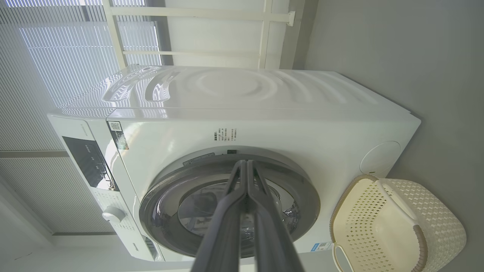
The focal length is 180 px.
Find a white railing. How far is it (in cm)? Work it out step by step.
Location: (224, 14)
Opposite edges: (110, 34), (268, 34)
Size in the image = 268 - 110 = 158 px
Physical size: about 79.7 cm
Depth = focal length * physical size / size in the image = 180 * 79.7 / 158 = 90.8 cm
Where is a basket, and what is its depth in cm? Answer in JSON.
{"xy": [397, 231], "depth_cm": 47.2}
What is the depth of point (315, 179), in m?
0.47
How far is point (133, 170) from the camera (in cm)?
40.5
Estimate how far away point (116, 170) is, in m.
0.41
